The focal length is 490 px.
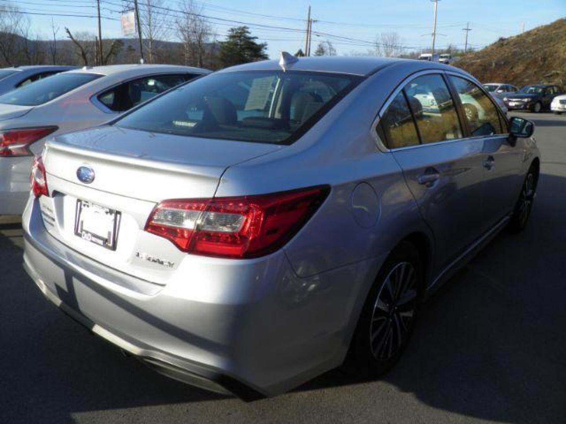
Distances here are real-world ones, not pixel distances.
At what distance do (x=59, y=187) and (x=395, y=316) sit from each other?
1821 mm

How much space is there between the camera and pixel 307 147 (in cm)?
208

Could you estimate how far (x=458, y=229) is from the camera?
3205mm

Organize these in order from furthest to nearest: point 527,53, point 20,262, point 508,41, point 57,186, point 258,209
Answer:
point 508,41 → point 527,53 → point 20,262 → point 57,186 → point 258,209

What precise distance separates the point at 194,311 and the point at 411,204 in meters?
1.27

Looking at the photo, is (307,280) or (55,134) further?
(55,134)

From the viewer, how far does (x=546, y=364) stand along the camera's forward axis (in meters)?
2.83

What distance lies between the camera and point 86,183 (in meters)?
2.15

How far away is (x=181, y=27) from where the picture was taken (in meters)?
46.3

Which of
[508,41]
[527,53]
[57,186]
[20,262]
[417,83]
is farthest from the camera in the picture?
[508,41]

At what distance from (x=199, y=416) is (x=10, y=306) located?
1.80 metres

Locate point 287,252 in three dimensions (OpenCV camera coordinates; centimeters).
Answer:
(2, 15, 182)

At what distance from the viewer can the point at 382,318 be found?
2.51 metres

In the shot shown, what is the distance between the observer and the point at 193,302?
70.2 inches

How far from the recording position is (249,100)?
9.58ft

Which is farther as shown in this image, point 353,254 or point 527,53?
point 527,53

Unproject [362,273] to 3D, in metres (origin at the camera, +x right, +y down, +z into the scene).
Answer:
(0.35, 0.27, 2.15)

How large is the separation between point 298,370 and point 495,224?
283 centimetres

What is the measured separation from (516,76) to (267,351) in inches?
2134

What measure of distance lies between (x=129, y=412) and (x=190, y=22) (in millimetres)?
49531

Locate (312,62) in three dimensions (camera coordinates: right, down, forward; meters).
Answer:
(0.19, -0.94, 3.07)

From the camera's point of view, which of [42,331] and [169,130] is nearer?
[169,130]

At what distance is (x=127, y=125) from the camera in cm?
272
